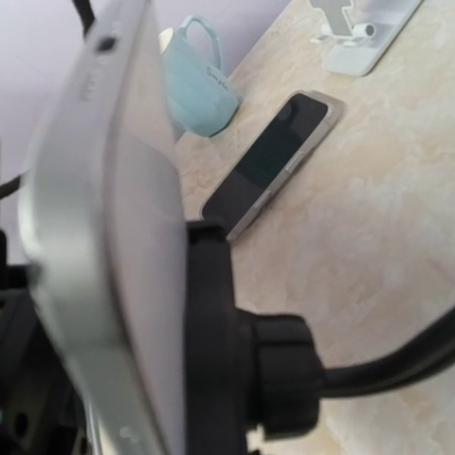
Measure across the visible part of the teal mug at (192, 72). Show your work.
Actual size ~ 12.1 cm
Opposite edges: (178, 28), (213, 134)
Size in pixels = sqrt((213 - 178)**2 + (134 - 28)**2) = 112 px
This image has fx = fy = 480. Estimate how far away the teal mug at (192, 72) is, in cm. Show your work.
Depth = focal length * actual size / size in pixels = 480 * 12.1 / 112 = 51.9 cm
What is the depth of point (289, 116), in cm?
41.9
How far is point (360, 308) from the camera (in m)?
0.275
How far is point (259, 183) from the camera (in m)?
0.405
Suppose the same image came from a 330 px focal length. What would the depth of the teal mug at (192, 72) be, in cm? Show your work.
Depth = focal length * actual size / size in pixels = 330 * 12.1 / 112 = 35.7 cm
